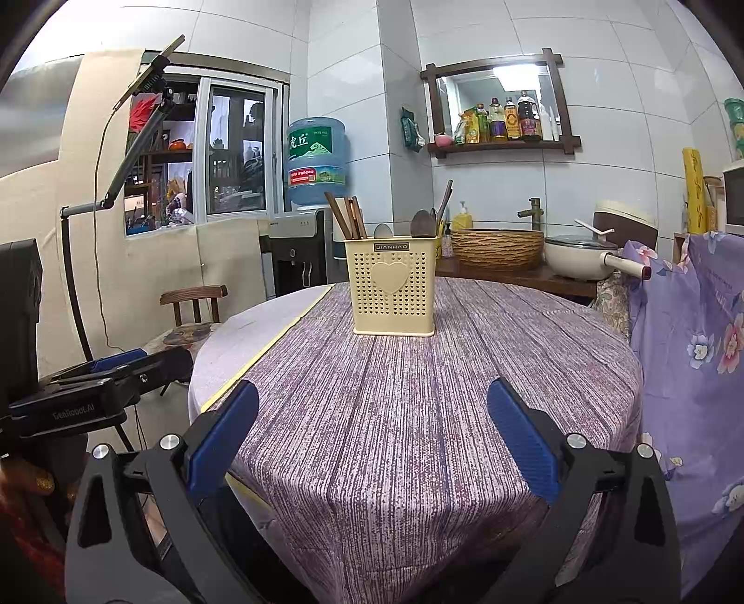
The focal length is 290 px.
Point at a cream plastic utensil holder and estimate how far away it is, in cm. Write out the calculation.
Position in the image: (391, 273)
Endpoints: (389, 334), (392, 237)
Size in the image = sqrt((392 - 389)**2 + (334 - 237)**2) = 97 px
True size ~ 15.5 cm
Distance = focal length * true size / size in the image = 290 * 15.5 / 97 = 46.3 cm
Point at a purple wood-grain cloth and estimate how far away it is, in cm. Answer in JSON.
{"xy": [383, 468], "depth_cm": 19.6}
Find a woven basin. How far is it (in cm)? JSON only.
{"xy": [489, 248], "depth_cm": 92.0}
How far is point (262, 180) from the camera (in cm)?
122.6
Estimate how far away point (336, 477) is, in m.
0.187
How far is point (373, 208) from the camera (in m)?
1.197
